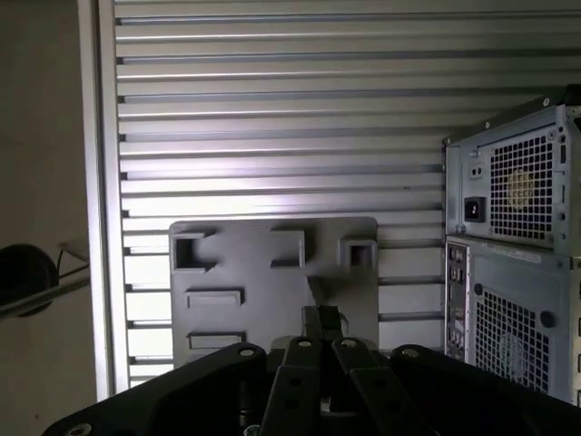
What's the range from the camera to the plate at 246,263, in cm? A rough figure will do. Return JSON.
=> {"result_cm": 37}
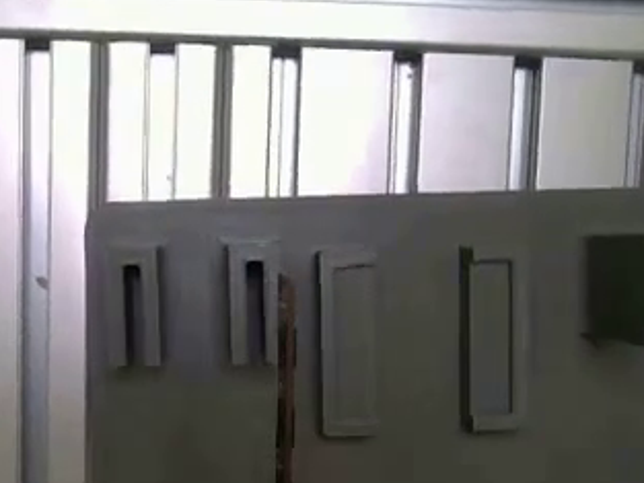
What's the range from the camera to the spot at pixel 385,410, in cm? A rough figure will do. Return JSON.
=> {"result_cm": 26}
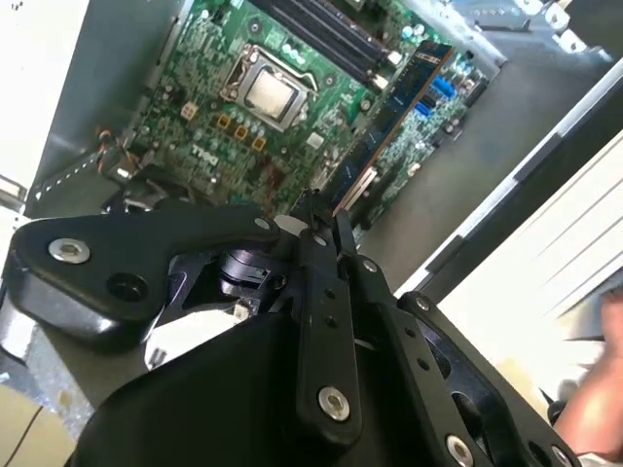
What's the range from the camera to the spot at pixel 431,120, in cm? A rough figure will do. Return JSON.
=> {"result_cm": 35}
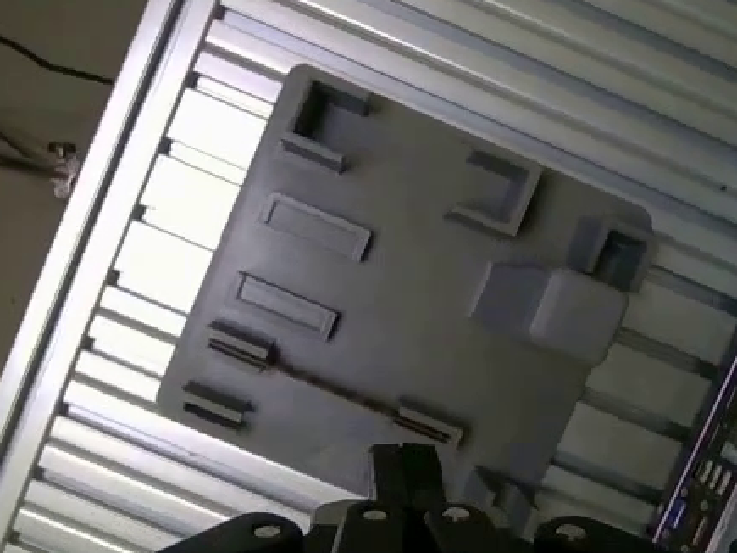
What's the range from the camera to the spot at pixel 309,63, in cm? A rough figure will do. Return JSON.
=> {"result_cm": 37}
